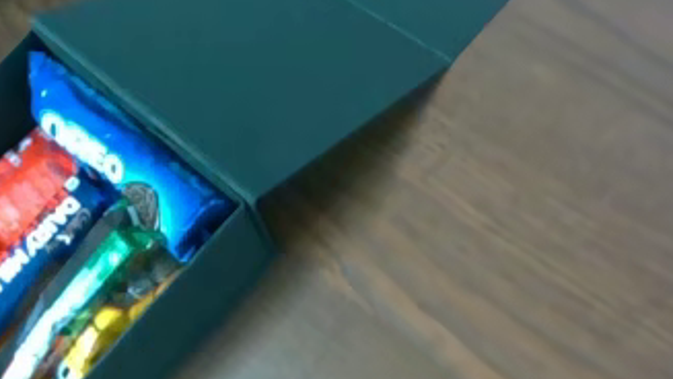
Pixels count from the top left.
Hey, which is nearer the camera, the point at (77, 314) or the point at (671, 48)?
The point at (77, 314).
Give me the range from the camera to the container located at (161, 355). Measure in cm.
36.8cm.
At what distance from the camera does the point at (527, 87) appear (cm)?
44.6cm.
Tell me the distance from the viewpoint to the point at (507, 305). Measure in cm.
39.3cm.
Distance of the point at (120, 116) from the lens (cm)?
38.8cm.
